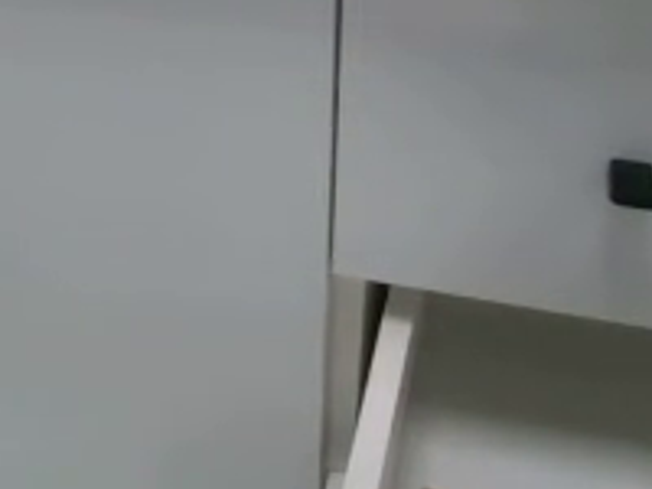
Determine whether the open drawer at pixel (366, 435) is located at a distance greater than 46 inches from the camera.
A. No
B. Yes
A. No
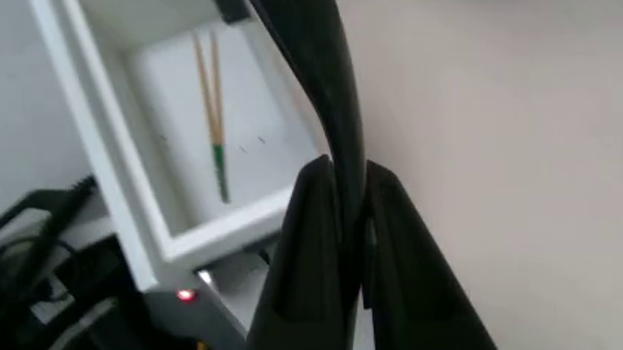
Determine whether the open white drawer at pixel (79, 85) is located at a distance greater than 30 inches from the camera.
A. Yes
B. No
B. No
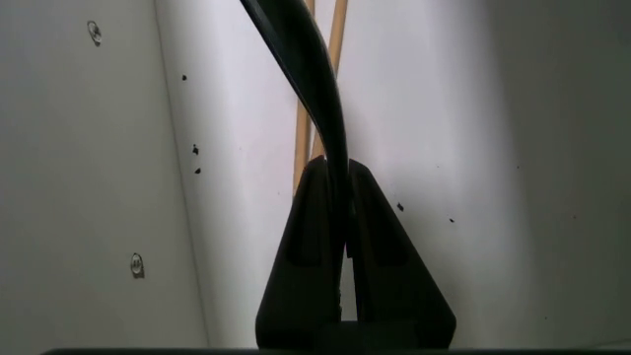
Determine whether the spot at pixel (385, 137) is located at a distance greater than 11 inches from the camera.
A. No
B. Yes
A. No
